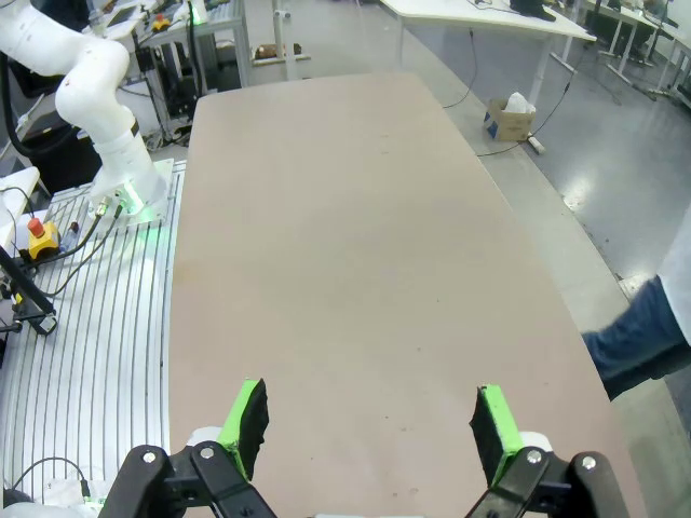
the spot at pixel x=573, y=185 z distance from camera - 2.09 m
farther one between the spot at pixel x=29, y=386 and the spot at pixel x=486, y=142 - the spot at pixel x=486, y=142
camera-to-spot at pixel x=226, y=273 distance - 0.59 m
